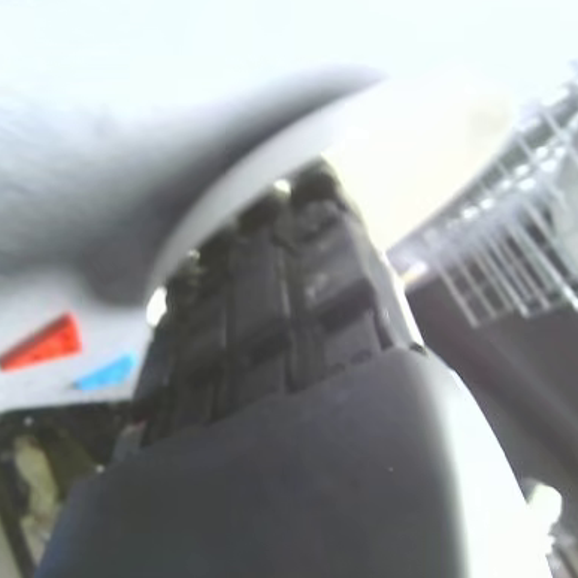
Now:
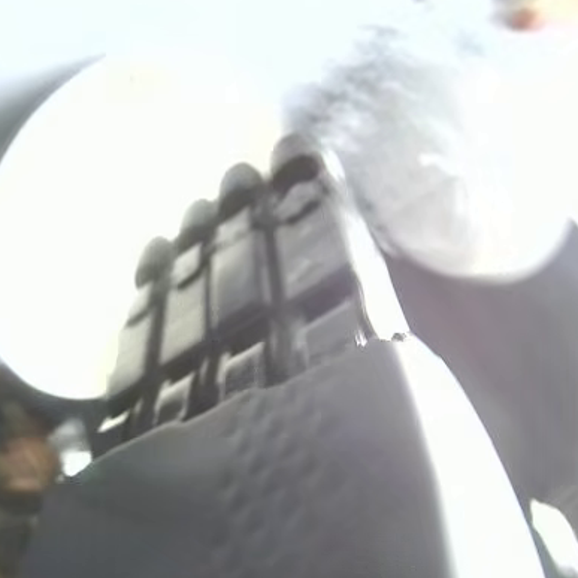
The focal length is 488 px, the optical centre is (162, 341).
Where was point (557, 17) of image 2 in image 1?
out of view
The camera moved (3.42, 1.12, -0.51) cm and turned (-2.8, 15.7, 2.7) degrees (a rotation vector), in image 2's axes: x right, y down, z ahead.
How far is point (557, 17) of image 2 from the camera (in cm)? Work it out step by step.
Same point in image 1: out of view, so can't triangulate
Depth by eye ≈ 24.1 cm
